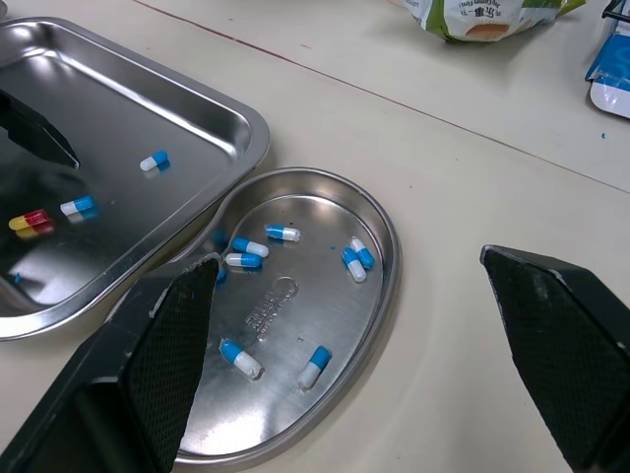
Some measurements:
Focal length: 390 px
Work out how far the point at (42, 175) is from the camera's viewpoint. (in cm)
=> 26.3 cm from the camera.
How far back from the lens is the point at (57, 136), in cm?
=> The depth is 25.1 cm.
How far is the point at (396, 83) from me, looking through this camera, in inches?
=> About 13.2 in.
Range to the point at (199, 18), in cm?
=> 40.1 cm or so.
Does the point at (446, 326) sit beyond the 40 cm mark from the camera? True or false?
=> False
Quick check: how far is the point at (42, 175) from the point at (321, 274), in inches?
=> Somewhere around 8.2 in.
